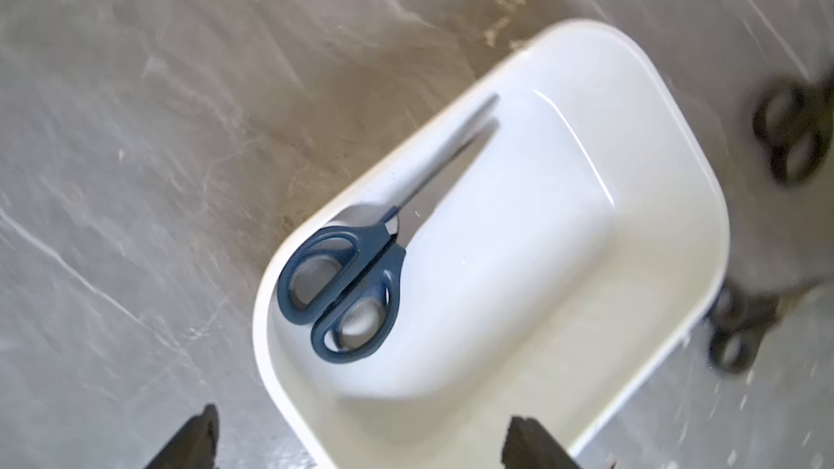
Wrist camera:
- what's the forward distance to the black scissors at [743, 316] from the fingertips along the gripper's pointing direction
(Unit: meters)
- ~0.18 m.
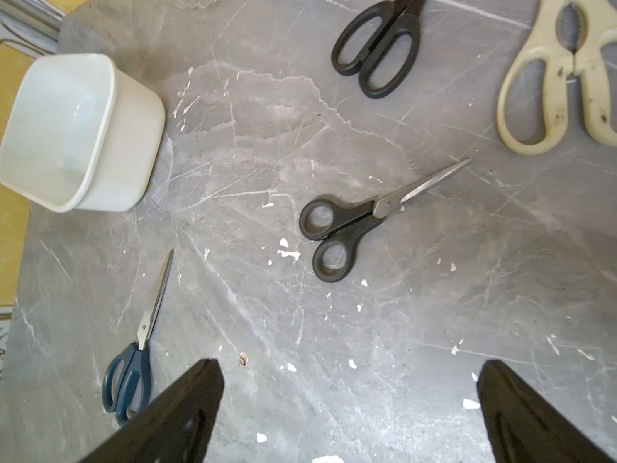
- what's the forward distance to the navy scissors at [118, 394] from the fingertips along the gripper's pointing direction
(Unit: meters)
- ~0.12 m.
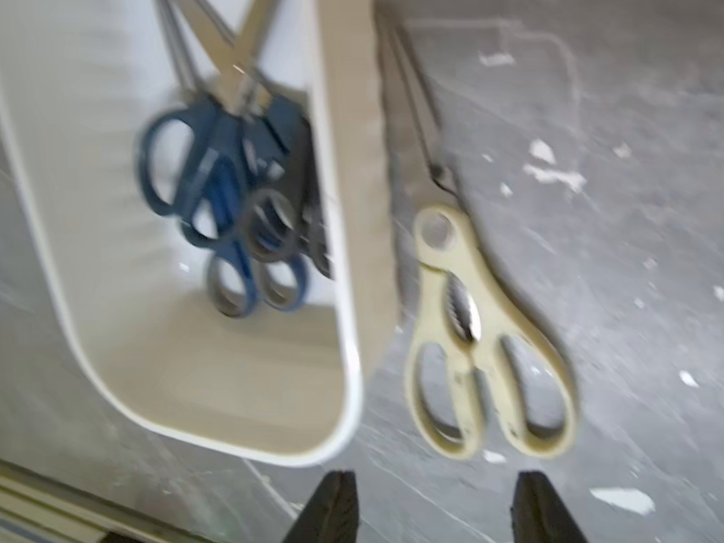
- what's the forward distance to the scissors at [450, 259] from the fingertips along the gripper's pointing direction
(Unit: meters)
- ~0.13 m.
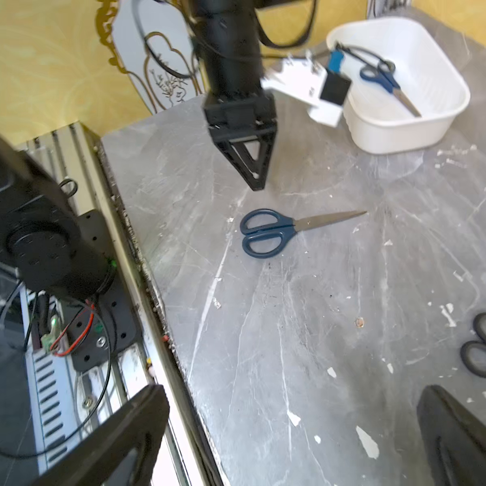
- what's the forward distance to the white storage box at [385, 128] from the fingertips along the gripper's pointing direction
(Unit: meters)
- ~0.33 m.
